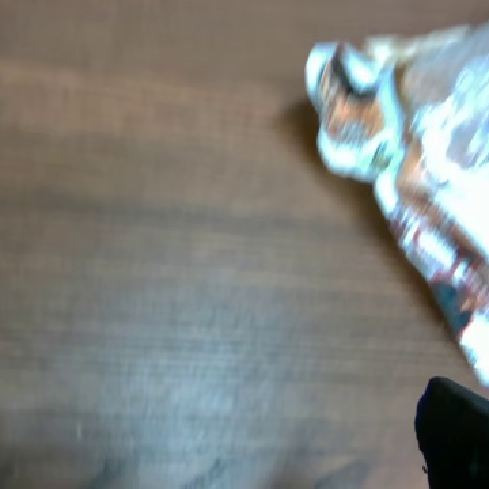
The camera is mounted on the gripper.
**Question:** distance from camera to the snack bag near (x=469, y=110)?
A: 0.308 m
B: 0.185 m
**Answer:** B

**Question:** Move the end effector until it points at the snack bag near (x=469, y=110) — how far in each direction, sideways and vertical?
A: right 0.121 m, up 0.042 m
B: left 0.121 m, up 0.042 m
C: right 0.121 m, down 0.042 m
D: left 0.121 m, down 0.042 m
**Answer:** A

